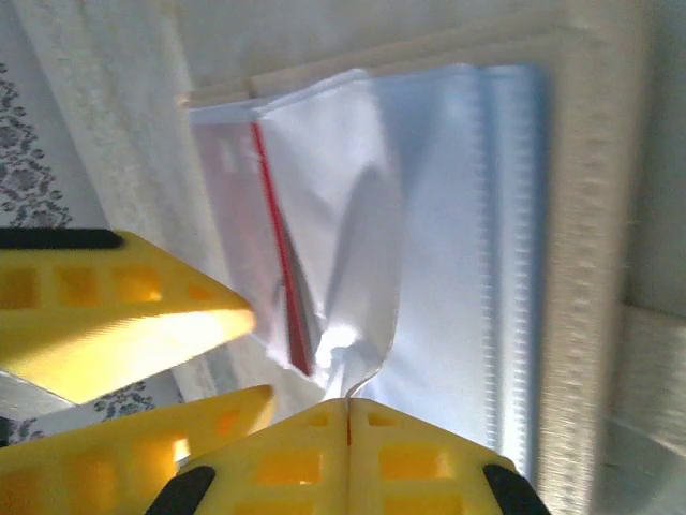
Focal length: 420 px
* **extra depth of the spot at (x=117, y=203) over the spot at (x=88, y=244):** 338 mm
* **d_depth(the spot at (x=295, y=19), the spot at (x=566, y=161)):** 39 mm
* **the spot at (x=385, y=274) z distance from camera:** 102 mm
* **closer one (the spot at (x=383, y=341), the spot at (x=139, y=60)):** the spot at (x=383, y=341)
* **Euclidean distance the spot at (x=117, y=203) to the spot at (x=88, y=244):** 385 mm
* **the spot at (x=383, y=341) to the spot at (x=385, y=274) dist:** 21 mm
